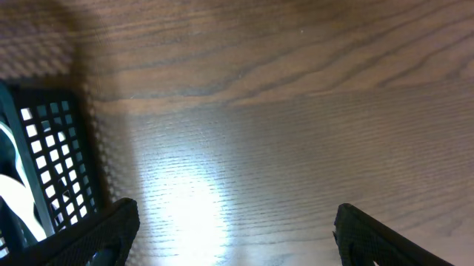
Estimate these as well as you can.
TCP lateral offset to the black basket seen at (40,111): Left by 0.149 m.
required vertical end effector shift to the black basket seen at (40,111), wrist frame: Up by 0.010 m.
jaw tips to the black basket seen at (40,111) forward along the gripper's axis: 0.098 m.
